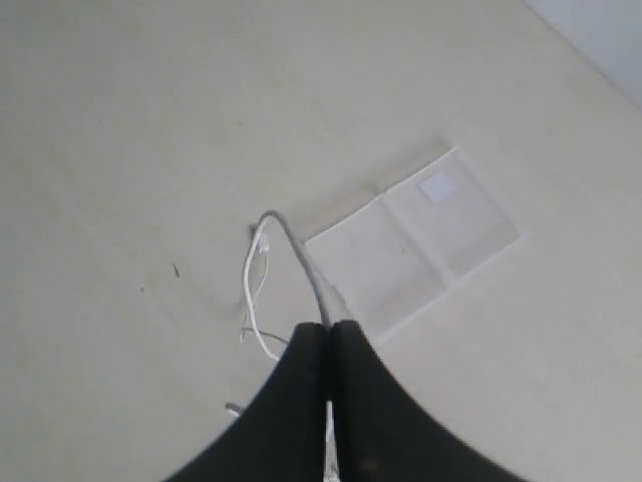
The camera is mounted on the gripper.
Quick one: depth of pixel x=212, y=275?
Answer:
44.3 cm
Quick one: pixel x=522, y=194 nearer the lens than pixel x=172, y=360? Return a boolean.
Answer:
False
Judging by depth only, is pixel x=205, y=454 nearer to the viewer than pixel x=427, y=296? Return a boolean.
Answer:
True
